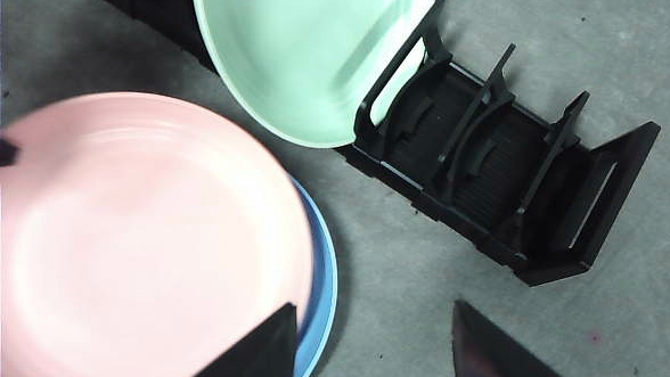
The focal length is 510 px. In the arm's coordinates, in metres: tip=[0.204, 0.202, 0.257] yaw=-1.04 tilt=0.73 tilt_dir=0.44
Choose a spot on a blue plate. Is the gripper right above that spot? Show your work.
Blue plate: pixel (318, 300)
Where the gripper would land: (340, 363)
Offset right in the image ≈ -0.017 m
Offset up in the image ≈ 0.039 m
Image right, in the arm's axes = (cos(yaw), sin(yaw)) = (cos(-1.04), sin(-1.04)) = (0.506, -0.862)
Image up, in the arm's axes = (-sin(yaw), cos(yaw)) = (0.862, 0.506)
Move = offset right × image right + offset up × image up = -0.017 × (0.506, -0.862) + 0.039 × (0.862, 0.506) = (0.025, 0.034) m
Target = tip + move = (0.204, 0.202) + (0.025, 0.034) = (0.229, 0.236) m
Distance to move = √(0.025² + 0.034²) = 0.042 m
Lined up (within 0.02 m)? 0.042 ≥ 0.02, so no
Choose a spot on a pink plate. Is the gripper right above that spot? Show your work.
Pink plate: pixel (147, 254)
Where the gripper would land: (340, 363)
Offset right in the image ≈ -0.123 m
Offset up in the image ≈ 0.061 m
Image right, in the arm's axes = (cos(yaw), sin(yaw)) = (cos(-1.04), sin(-1.04)) = (0.506, -0.862)
Image up, in the arm's axes = (-sin(yaw), cos(yaw)) = (0.862, 0.506)
Move = offset right × image right + offset up × image up = -0.123 × (0.506, -0.862) + 0.061 × (0.862, 0.506) = (-0.010, 0.137) m
Target = tip + move = (0.204, 0.202) + (-0.010, 0.137) = (0.194, 0.339) m
Distance to move = √((-0.010)² + 0.137²) = 0.137 m
Lined up (within 0.02 m)? 0.137 ≥ 0.02, so no
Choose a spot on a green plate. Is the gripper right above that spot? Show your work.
Green plate: pixel (309, 25)
Where the gripper would land: (340, 363)
Offset right in the image ≈ -0.032 m
Offset up in the image ≈ 0.211 m
Image right, in the arm's axes = (cos(yaw), sin(yaw)) = (cos(-1.04), sin(-1.04)) = (0.506, -0.862)
Image up, in the arm's axes = (-sin(yaw), cos(yaw)) = (0.862, 0.506)
Move = offset right × image right + offset up × image up = -0.032 × (0.506, -0.862) + 0.211 × (0.862, 0.506) = (0.166, 0.134) m
Target = tip + move = (0.204, 0.202) + (0.166, 0.134) = (0.370, 0.336) m
Distance to move = √(0.166² + 0.134²) = 0.213 m
Lined up (within 0.02 m)? 0.213 ≥ 0.02, so no
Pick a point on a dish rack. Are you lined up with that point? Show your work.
Dish rack: pixel (513, 174)
Where the gripper would land: (340, 363)
Offset right in the image ≈ 0.126 m
Offset up in the image ≈ 0.140 m
Image right, in the arm's axes = (cos(yaw), sin(yaw)) = (cos(-1.04), sin(-1.04)) = (0.506, -0.862)
Image up, in the arm's axes = (-sin(yaw), cos(yaw)) = (0.862, 0.506)
Move = offset right × image right + offset up × image up = 0.126 × (0.506, -0.862) + 0.140 × (0.862, 0.506) = (0.184, -0.038) m
Target = tip + move = (0.204, 0.202) + (0.184, -0.038) = (0.388, 0.164) m
Distance to move = √(0.184² + (-0.038)²) = 0.188 m
Lined up (within 0.02 m)? 0.188 ≥ 0.02, so no
